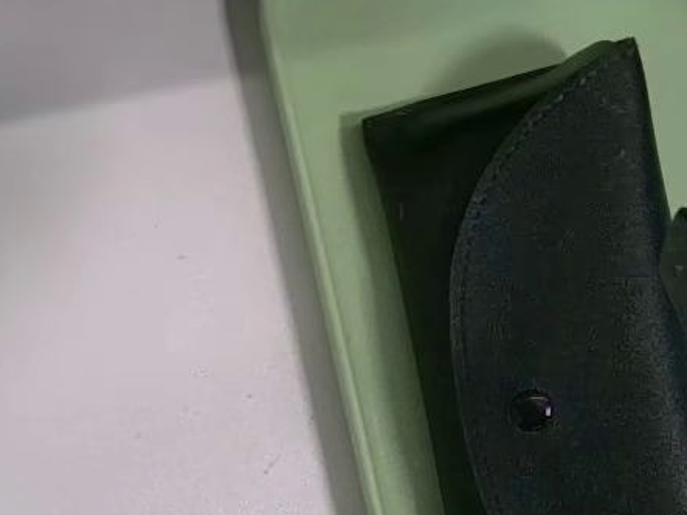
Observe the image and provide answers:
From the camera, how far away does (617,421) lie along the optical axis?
256mm

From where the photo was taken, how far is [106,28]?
0.27 meters

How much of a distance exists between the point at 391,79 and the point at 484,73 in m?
0.03

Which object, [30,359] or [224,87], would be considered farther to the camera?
[224,87]

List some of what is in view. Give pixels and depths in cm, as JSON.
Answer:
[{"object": "black folded pouch", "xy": [571, 391], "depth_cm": 25.6}]

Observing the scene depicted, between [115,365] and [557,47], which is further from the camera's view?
[557,47]

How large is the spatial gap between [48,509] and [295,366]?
2.99 inches

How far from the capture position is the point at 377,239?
0.28m

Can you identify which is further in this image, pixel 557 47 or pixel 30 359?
pixel 557 47

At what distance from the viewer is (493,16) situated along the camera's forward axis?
297 millimetres

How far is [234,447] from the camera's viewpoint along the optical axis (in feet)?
0.88

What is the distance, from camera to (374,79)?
286 millimetres

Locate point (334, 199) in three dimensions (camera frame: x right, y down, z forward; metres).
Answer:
(-0.003, -0.016, 0.280)

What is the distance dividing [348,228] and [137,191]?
0.193 feet

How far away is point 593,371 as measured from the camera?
0.842 feet

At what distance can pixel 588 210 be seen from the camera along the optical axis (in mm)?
259

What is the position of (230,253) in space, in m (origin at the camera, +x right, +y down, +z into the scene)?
(-0.032, -0.001, 0.273)

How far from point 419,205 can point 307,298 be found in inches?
1.57
